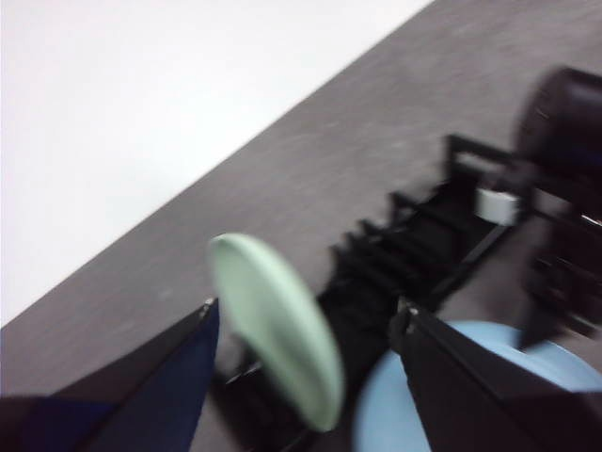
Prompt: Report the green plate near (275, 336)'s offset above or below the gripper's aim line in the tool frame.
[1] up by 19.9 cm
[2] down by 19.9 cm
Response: 2

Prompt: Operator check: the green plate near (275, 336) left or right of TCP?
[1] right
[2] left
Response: 2

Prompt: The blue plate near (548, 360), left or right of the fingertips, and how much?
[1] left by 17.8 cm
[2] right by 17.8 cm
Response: 2

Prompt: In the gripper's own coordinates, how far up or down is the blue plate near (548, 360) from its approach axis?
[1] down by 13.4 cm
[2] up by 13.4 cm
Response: 1

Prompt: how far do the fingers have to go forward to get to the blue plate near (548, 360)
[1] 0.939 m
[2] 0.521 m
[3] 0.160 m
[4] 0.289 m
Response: 3

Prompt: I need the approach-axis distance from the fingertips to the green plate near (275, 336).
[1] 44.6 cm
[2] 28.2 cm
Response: 2

